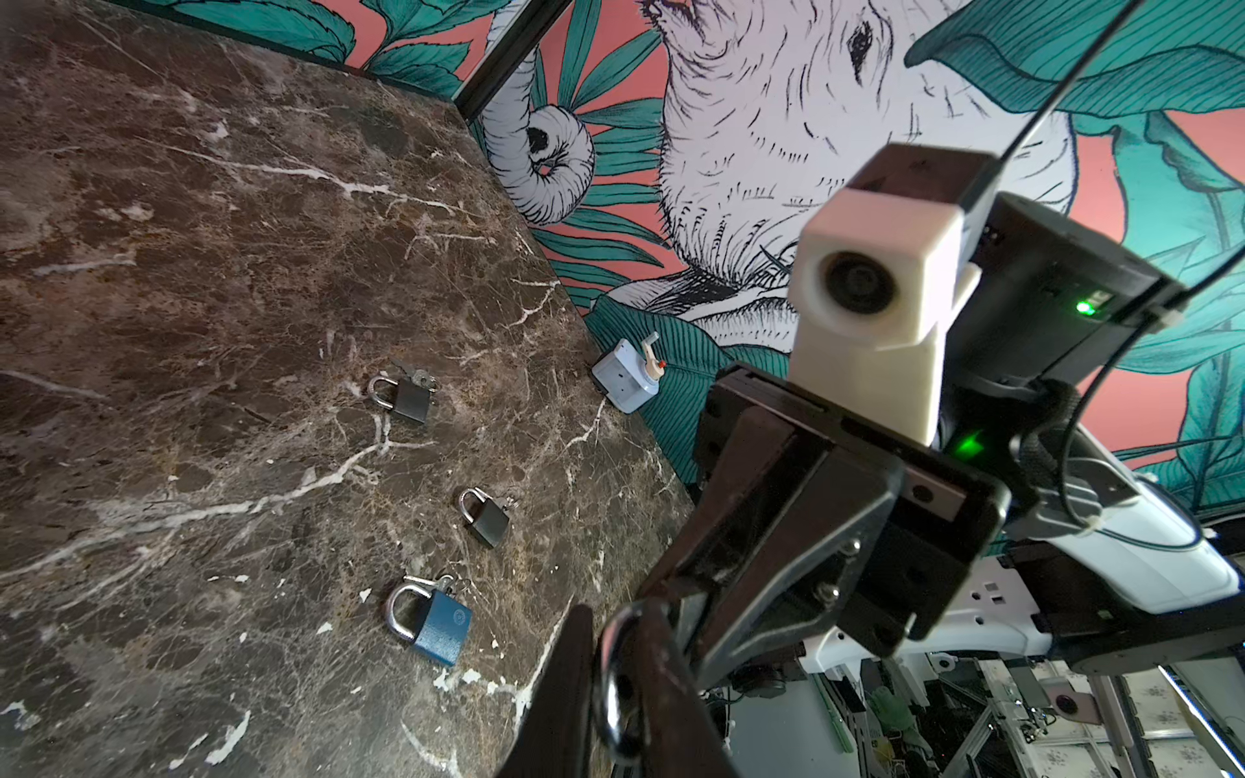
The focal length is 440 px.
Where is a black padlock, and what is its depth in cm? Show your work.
Location: (486, 520)
Edge pixels: (462, 492), (502, 538)
Apparent size = √((502 − 462)² + (538 − 492)²) = 61 px
Real size ≈ 5.2 cm
Distance from the camera = focal length × real size ÷ apparent size = 440 × 5.2 ÷ 61 = 37.5 cm
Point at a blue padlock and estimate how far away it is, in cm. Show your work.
Location: (443, 617)
Edge pixels: (393, 590), (463, 644)
Apparent size = √((463 − 393)² + (644 − 590)²) = 88 px
Real size ≈ 6.1 cm
Distance from the camera = focal length × real size ÷ apparent size = 440 × 6.1 ÷ 88 = 30.5 cm
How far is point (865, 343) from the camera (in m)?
0.12
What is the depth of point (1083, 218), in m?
0.50
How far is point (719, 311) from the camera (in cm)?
68.6
